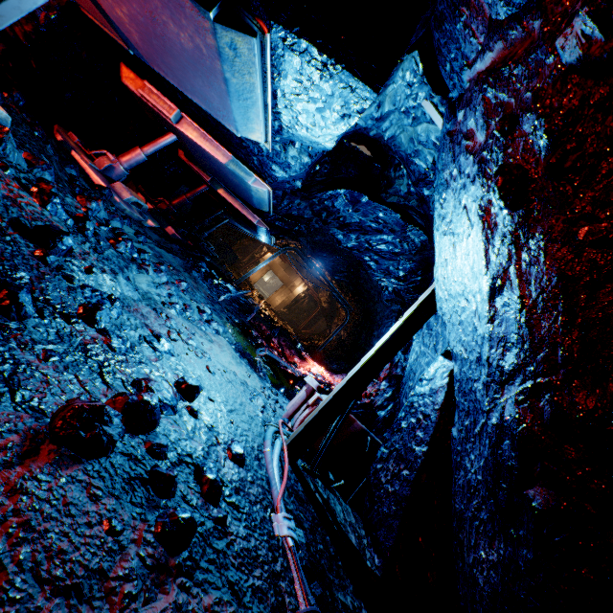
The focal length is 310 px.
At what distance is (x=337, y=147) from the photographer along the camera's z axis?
740 cm

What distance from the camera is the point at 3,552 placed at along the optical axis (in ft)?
2.87

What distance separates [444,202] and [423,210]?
3879mm

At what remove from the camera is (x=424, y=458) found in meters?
3.01

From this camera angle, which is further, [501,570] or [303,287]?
[303,287]

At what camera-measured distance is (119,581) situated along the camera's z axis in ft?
3.51

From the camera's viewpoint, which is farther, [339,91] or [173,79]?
[173,79]

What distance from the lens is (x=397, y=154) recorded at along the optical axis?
17.8 ft

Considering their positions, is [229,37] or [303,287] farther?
[303,287]

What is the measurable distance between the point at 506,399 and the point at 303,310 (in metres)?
25.7

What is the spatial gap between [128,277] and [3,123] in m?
1.85

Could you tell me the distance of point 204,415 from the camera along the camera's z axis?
2.45 m

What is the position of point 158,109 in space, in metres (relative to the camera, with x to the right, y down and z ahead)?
(-2.45, -3.26, 5.07)

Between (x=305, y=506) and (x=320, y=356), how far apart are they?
12.2 meters

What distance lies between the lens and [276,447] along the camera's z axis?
3.04 meters

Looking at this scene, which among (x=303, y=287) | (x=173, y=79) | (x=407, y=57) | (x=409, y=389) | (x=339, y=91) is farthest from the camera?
(x=303, y=287)

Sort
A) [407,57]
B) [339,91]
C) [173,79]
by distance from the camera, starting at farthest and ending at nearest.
[173,79] > [407,57] > [339,91]

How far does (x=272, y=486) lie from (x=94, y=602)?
1621 mm

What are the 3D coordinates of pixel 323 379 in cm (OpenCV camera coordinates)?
(49, 214, 895)

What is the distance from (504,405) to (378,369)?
183 cm

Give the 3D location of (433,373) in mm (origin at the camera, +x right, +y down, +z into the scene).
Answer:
(1397, 733, 3375)

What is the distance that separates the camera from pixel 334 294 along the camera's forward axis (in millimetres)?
15703

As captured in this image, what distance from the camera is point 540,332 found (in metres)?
1.37
